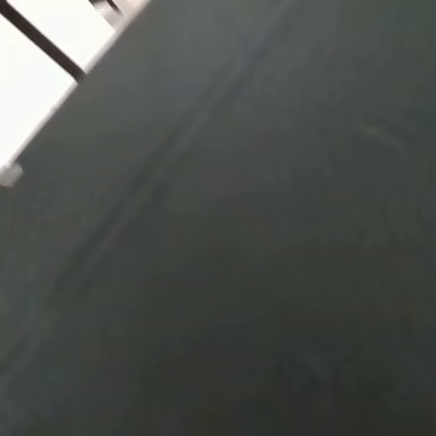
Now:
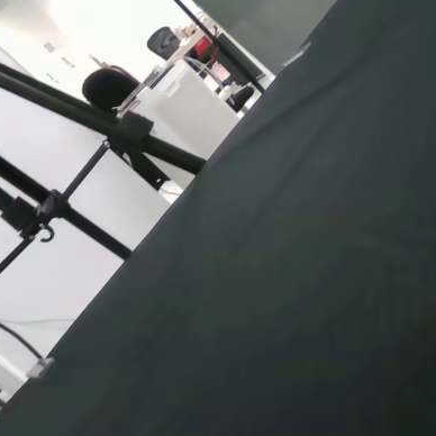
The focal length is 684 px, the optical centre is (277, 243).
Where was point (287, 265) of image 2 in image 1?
[293, 134]
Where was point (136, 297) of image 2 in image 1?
[114, 124]
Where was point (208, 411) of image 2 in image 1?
[231, 253]
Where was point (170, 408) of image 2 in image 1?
[188, 244]
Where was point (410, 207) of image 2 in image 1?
[416, 109]
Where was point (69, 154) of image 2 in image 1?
out of view
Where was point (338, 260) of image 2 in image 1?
[347, 142]
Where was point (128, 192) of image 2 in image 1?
out of view
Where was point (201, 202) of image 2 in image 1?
[173, 33]
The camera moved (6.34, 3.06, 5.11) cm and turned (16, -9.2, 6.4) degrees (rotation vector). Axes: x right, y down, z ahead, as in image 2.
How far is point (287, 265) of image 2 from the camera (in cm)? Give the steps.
Match in image 1: (293, 134)
Lens distortion: small
Without the rotation = (293, 134) rotated by (-16, 9.2, -6.4) degrees = (403, 319)
Disparity in x = 403 − 287 = 116 px
Pixels from centre = 403 − 277 = 126 px
Depth = (focal length × move right − pixels from centre × move ahead) ÷ disparity = (684 × 6.34 − 126 × 5.11) ÷ 116 = (4336.56 − 643.86) ÷ 116 = 3692.7 ÷ 116 = 31.8 cm
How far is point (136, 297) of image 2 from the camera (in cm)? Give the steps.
Match in image 1: (114, 124)
Lens distortion: small
Without the rotation = (114, 124) rotated by (-16, 9.2, -6.4) degrees = (227, 329)
Disparity in x = 227 − 136 = 91 px
Pixels from centre = 227 − 277 = -50 px
Depth = (focal length × move right − pixels from centre × move ahead) ÷ disparity = (684 × 6.34 − (-50) × 5.11) ÷ 91 = (4336.56 − (-255.5)) ÷ 91 = 4592.06 ÷ 91 = 50.5 cm
